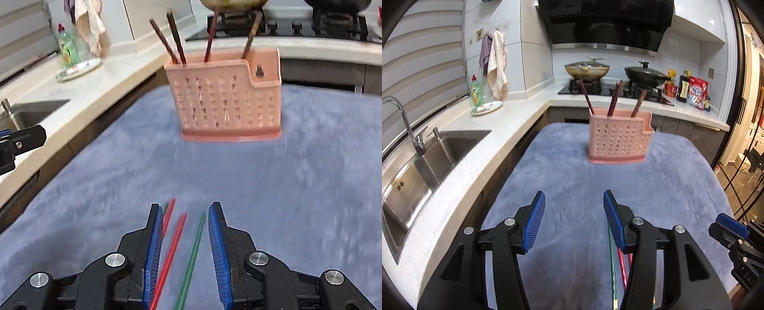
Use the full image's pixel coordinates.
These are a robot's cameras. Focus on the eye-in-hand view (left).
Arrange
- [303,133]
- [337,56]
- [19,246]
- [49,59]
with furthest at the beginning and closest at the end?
1. [49,59]
2. [337,56]
3. [303,133]
4. [19,246]

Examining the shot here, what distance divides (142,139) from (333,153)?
1.180 ft

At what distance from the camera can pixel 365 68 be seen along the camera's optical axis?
0.607 metres

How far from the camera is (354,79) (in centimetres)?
64.5

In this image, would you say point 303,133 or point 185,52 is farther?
point 185,52

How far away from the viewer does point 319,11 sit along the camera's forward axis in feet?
2.522

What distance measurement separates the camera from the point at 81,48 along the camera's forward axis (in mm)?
1000

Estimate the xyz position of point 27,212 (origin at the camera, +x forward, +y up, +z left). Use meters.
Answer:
(0.379, -0.106, 0.296)

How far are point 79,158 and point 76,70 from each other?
2.016ft

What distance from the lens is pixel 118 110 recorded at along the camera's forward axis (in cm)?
67.5

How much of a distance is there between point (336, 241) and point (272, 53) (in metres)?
0.302

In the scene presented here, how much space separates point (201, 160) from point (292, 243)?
206 mm

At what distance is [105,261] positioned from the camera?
76 millimetres

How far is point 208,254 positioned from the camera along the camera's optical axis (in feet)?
0.916

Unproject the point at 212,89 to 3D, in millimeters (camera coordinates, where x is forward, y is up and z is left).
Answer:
(391, 103, -35)

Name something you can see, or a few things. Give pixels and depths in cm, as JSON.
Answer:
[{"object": "green chopstick", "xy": [184, 276], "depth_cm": 26.1}]

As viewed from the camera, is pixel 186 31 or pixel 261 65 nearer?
pixel 261 65

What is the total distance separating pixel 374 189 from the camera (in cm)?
29.0
